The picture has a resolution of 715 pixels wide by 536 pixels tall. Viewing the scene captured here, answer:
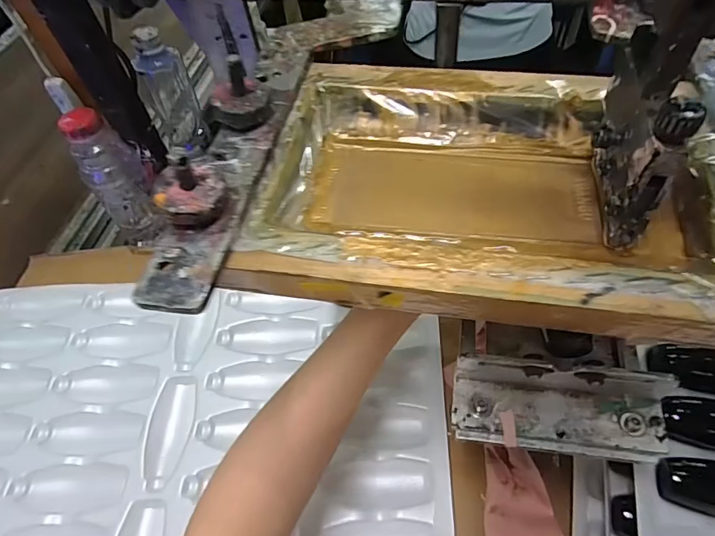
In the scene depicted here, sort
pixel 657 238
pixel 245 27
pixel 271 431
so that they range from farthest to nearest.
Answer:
1. pixel 245 27
2. pixel 271 431
3. pixel 657 238

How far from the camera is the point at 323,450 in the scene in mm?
315

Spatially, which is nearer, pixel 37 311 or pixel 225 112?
pixel 225 112

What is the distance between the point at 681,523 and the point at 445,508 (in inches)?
7.06

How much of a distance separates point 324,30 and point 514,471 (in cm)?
39.5

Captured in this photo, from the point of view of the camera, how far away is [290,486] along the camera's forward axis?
0.30 m

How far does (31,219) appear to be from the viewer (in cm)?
82.9

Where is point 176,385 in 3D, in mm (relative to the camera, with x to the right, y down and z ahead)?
(-190, 125, 503)

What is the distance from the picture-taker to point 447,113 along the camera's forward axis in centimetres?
27.7

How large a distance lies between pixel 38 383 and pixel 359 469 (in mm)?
361

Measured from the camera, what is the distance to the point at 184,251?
0.701 ft

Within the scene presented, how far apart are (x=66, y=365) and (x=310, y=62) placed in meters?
0.44

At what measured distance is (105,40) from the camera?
0.48 metres

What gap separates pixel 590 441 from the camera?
0.985 ft

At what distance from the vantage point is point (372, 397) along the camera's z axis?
47.2 centimetres

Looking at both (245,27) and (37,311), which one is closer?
(245,27)

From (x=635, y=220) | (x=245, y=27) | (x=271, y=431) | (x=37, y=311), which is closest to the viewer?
(x=635, y=220)

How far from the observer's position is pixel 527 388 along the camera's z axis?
321 millimetres

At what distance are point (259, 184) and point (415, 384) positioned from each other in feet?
1.01

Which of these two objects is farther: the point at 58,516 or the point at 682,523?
the point at 58,516

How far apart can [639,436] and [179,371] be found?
0.43 meters

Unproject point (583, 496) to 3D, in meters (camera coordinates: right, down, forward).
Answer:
(0.197, 0.198, 0.392)

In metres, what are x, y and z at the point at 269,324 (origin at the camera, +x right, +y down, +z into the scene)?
(-0.099, 0.064, 0.534)
